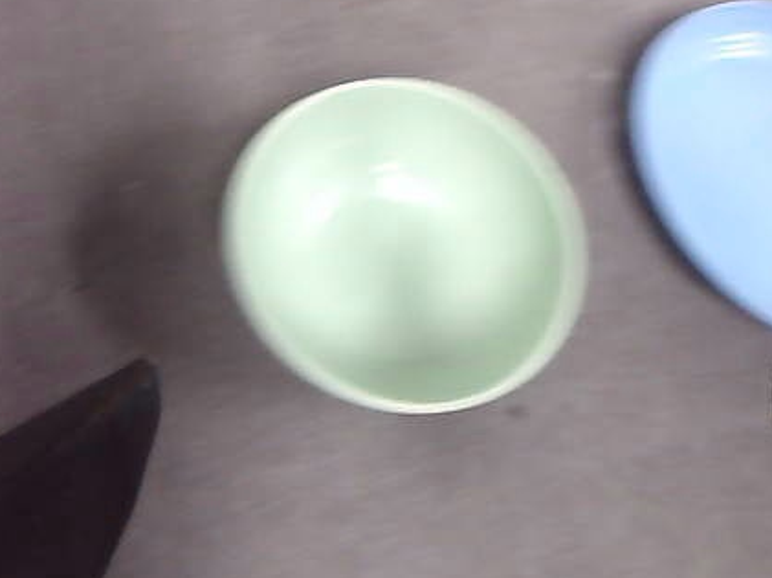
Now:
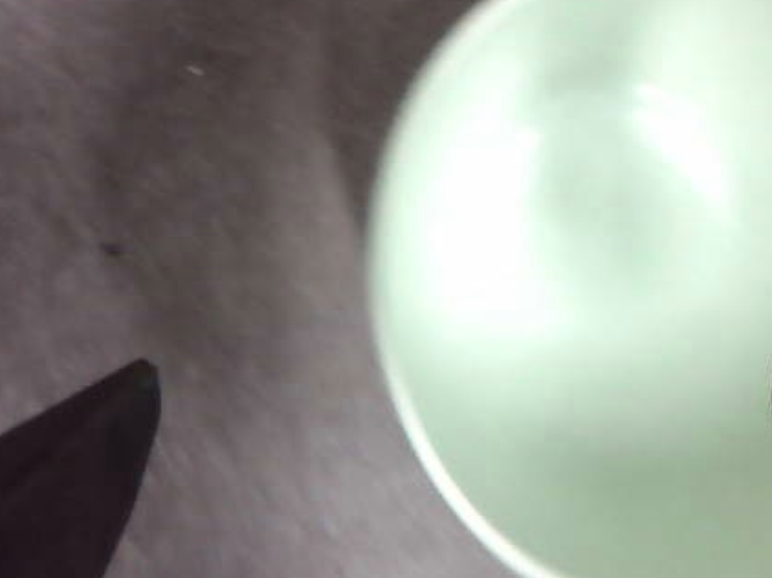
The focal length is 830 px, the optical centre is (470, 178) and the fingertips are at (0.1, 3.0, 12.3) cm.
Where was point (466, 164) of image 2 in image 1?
[289, 207]
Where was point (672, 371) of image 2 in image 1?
[427, 318]
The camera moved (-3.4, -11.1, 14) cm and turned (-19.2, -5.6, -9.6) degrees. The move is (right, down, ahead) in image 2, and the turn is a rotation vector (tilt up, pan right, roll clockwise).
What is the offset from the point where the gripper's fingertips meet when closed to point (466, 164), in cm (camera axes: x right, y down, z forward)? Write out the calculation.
In image 1: (289, 207)
Lens distortion: small
Without the rotation = (289, 207) rotated by (19.2, 5.6, 9.6) degrees = (387, -101)
Disparity in y = -101 - 164 = -265 px
Pixels from centre = -101 - 178 = -279 px
Depth = (focal length * move down - pixels from centre * move ahead) / disparity = (830 * (-11.1) - (-279) * 14) / (-265) = (-9213 - (-3906)) / (-265) = -5307 / (-265) = 20.0 cm
Right of the camera = (x - centre x) * depth / focal length = (466 - 470) * 20.0 / 830 = -0.1 cm
Down from the camera = (y - centre y) * depth / focal length = (164 - 178) * 20.0 / 830 = -0.3 cm
From the fingertips = (right, down, depth) - fingertips = (-0.1, -0.3, 20.0) - (0.1, 3.0, 12.3) = (-0.2, -3.3, 7.7) cm
Between the fingers? no
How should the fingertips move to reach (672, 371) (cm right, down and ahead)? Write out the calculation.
In image 1: (427, 318)
Lens distortion: small
Without the rotation = (427, 318) rotated by (19.2, 5.6, 9.6) degrees = (509, 36)
Disparity in y = 36 - 371 = -335 px
Pixels from centre = 36 - 178 = -142 px
Depth = (focal length * move down - pixels from centre * move ahead) / disparity = (830 * (-11.1) - (-142) * 14) / (-335) = (-9213 - (-1988)) / (-335) = -7225 / (-335) = 21.6 cm
Right of the camera = (x - centre x) * depth / focal length = (672 - 470) * 21.6 / 830 = 5.3 cm
Down from the camera = (y - centre y) * depth / focal length = (371 - 178) * 21.6 / 830 = 5.0 cm
From the fingertips = (right, down, depth) - fingertips = (5.3, 5.0, 21.6) - (0.1, 3.0, 12.3) = (5.2, 2.0, 9.3) cm
Between the fingers? no
